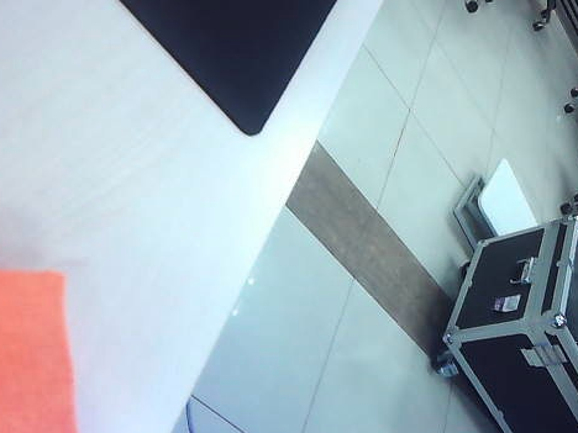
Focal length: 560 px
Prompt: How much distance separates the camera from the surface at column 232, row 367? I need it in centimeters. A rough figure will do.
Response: 139 centimeters.

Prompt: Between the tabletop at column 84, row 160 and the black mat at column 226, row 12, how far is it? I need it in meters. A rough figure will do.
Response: 0.20 meters.

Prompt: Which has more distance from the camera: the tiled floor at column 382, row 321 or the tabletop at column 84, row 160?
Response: The tiled floor.

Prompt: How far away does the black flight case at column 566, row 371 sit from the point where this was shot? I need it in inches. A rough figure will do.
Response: 68 inches.

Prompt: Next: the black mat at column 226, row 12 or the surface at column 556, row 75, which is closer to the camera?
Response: The black mat at column 226, row 12.

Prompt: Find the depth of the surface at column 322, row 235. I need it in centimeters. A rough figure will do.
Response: 180 centimeters.

